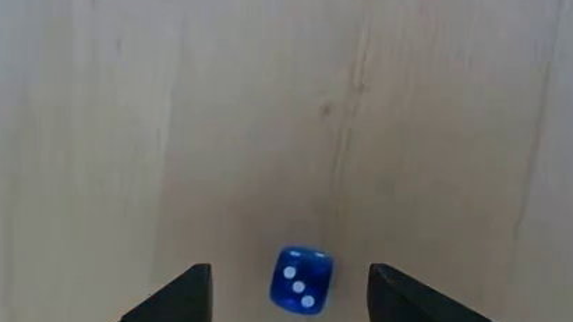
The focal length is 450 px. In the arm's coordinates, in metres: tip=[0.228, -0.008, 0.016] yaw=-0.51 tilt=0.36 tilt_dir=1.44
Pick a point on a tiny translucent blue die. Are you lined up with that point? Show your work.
Tiny translucent blue die: pixel (301, 280)
Going straight down, the gripper lands at: (288, 276)
Offset right in the picture ≈ 0.004 m
Offset up in the picture ≈ -0.001 m
Picture right, in the arm's axes = (cos(yaw), sin(yaw)) = (cos(-0.51), sin(-0.51)) = (0.873, -0.488)
Picture up, in the arm's axes = (-sin(yaw), cos(yaw)) = (0.488, 0.873)
Move = offset right × picture right + offset up × picture up = 0.004 × (0.873, -0.488) + (-0.001) × (0.488, 0.873) = (0.003, -0.003) m
Target = tip + move = (0.228, -0.008) + (0.003, -0.003) = (0.231, -0.011) m
Distance to move = √(0.003² + (-0.003)²) = 0.004 m
Lined up (within 0.02 m)? 0.004 < 0.02, so yes
